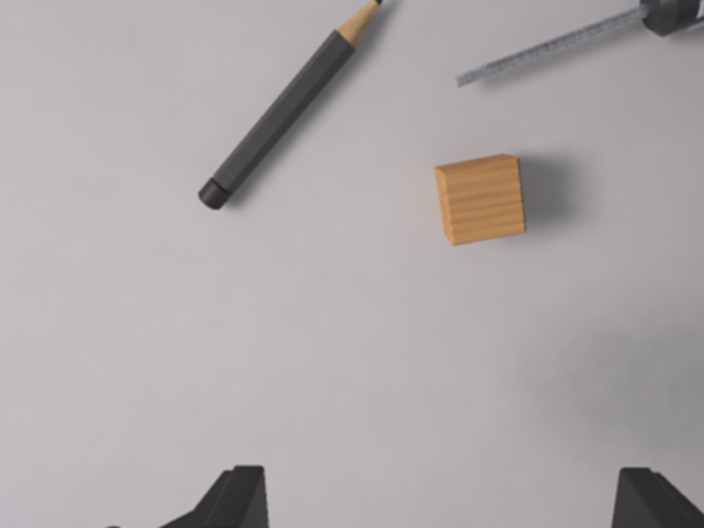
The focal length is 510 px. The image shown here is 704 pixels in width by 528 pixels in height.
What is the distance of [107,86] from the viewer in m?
0.184

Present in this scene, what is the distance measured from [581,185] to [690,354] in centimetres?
8.4

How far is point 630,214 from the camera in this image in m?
0.183

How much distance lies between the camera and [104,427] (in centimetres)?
21.7

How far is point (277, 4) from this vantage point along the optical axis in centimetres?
17.5

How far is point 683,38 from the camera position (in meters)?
0.169

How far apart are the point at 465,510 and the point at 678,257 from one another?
5.42 inches

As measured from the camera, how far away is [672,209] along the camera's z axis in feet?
0.596

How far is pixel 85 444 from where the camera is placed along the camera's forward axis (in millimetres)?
220

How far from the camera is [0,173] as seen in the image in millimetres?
194

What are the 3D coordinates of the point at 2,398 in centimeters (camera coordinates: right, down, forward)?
(-14.3, 5.6, 21.6)

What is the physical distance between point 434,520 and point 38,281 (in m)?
0.191

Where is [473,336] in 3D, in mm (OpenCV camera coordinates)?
(48, 29, 198)

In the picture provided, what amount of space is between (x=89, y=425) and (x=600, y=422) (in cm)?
21.4
